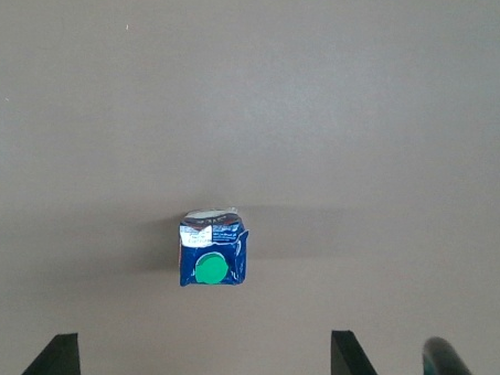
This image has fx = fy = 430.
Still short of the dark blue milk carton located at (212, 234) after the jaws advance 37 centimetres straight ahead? Nope
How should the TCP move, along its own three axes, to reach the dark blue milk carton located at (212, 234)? 0.8 centimetres left, then 2.5 centimetres down, then 27.9 centimetres forward
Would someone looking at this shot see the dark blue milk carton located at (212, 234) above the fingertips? Yep
